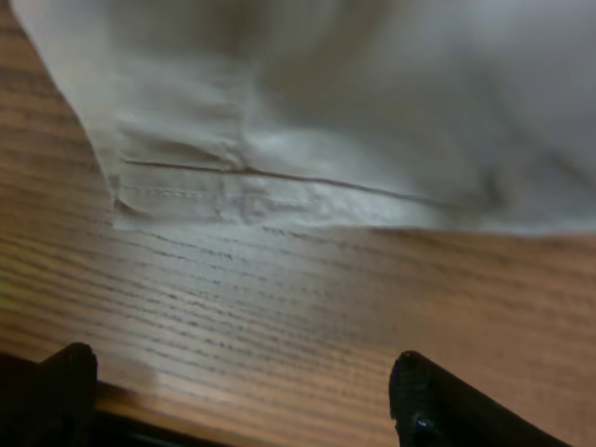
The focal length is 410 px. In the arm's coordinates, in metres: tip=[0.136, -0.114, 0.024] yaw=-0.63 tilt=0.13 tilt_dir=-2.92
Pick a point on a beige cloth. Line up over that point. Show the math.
Beige cloth: at (438, 113)
Going straight down, the gripper lands at: (253, 270)
Error right in the image ≈ 0.044 m
Error up in the image ≈ 0.052 m
Image right, in the arm's axes = (cos(yaw), sin(yaw)) = (cos(-0.63), sin(-0.63)) = (0.808, -0.589)
Image up, in the arm's axes = (-sin(yaw), cos(yaw)) = (0.589, 0.808)
Move = error right * image right + error up * image up = 0.044 * (0.808, -0.589) + 0.052 * (0.589, 0.808) = (0.066, 0.016) m
Goal = tip + move = (0.136, -0.114) + (0.066, 0.016) = (0.202, -0.098) m
Length of the move = sqrt(0.066^2 + 0.016^2) = 0.068 m
Lined up already (within 0.02 m)? 0.068 >= 0.02, so no
